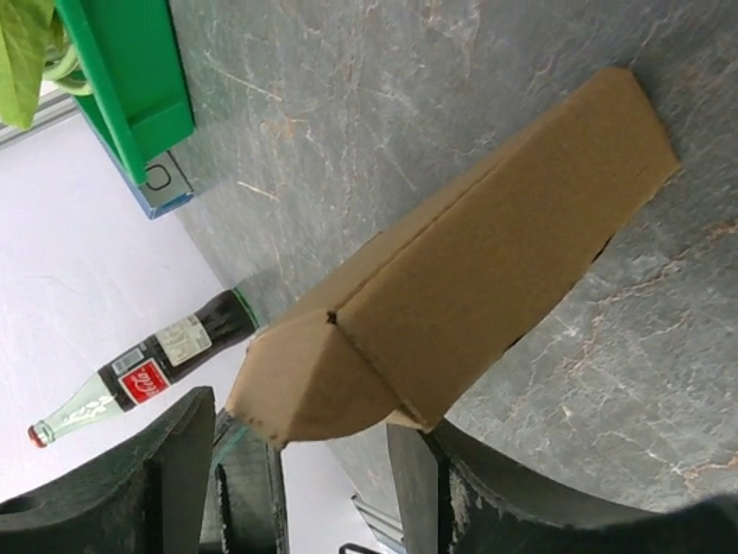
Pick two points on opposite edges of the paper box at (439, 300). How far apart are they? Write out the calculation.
Actual span ~ 10.3 cm
Edges: (272, 441), (658, 119)
Apparent span = sqrt((658 - 272)**2 + (441 - 119)**2) = 503 px
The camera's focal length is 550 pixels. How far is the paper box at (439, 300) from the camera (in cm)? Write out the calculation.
Depth = focal length * actual span / apparent span = 550 * 10.3 / 503 = 11.3 cm
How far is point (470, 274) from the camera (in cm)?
10.7
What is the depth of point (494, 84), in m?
0.14
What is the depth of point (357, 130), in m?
0.22
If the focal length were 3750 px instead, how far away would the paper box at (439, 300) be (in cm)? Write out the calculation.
Depth = focal length * actual span / apparent span = 3750 * 10.3 / 503 = 76.8 cm
